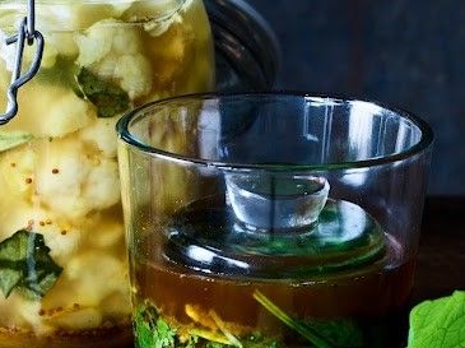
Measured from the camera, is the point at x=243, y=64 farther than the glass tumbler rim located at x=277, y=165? yes
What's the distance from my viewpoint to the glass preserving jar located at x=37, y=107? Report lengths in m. about 0.777 m
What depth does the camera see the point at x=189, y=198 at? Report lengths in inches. about 28.9 in
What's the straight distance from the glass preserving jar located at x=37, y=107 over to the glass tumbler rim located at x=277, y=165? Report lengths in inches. about 4.0 in
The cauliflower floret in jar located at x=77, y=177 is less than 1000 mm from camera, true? yes
